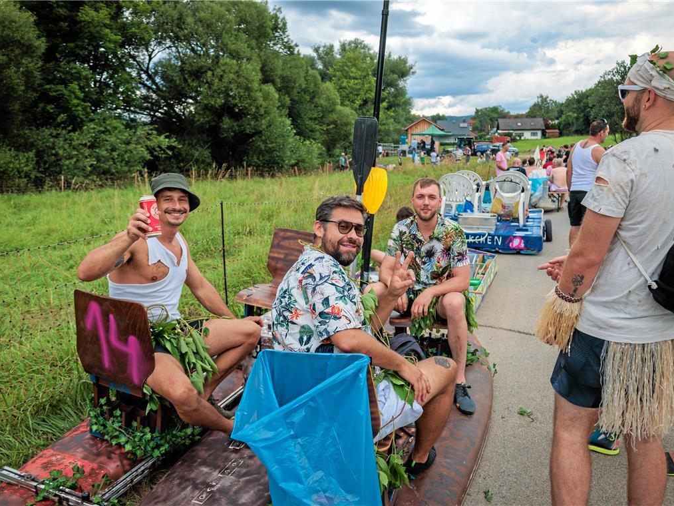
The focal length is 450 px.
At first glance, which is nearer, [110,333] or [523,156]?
[110,333]

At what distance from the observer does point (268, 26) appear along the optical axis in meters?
21.4

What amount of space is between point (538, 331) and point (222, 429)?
1.84 metres

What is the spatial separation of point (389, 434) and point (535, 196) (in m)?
11.0

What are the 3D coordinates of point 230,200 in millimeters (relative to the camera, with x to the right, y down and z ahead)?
(-2435, -1210, 10287)

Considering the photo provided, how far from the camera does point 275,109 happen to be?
20.1 m

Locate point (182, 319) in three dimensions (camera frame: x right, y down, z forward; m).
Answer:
(-1.00, 0.43, 2.90)

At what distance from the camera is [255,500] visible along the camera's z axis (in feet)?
7.44

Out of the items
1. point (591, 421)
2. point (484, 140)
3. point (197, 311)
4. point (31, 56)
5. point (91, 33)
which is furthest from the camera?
point (484, 140)

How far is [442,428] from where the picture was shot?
2.46 meters

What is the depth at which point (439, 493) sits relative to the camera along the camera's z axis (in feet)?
7.86

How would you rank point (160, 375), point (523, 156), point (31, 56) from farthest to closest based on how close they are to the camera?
point (523, 156) > point (31, 56) > point (160, 375)

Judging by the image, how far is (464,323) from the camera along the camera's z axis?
133 inches

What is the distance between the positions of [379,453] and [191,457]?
3.94 ft

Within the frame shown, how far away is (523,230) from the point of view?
8537 millimetres

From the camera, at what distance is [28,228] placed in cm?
799

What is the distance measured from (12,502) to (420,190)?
3.19 meters

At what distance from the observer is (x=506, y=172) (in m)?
9.36

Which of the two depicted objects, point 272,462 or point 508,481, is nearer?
point 272,462

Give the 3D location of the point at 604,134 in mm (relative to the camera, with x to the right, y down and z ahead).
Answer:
(3880, -1714, 6550)

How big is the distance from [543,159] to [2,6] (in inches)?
811

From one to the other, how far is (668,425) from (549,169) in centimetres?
1516

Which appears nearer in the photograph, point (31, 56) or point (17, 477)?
point (17, 477)
